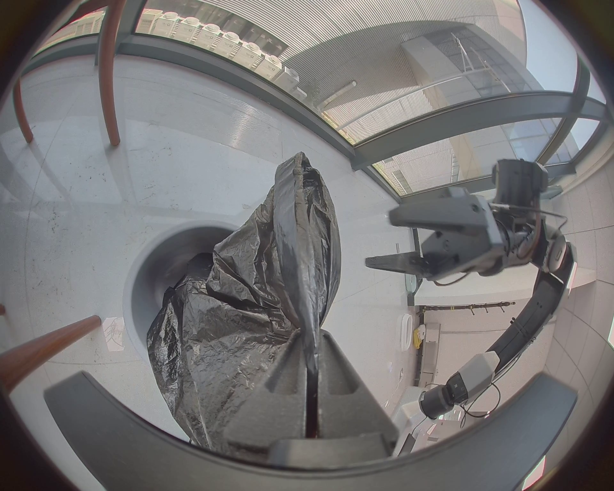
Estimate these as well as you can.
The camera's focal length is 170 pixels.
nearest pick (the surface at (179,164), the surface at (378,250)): The surface at (179,164).
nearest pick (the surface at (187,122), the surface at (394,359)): The surface at (187,122).
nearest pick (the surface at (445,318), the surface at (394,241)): The surface at (394,241).
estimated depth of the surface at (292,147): 2.4 feet.
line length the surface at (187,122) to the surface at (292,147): 1.5 feet.
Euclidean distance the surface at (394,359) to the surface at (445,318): 6.5 feet.
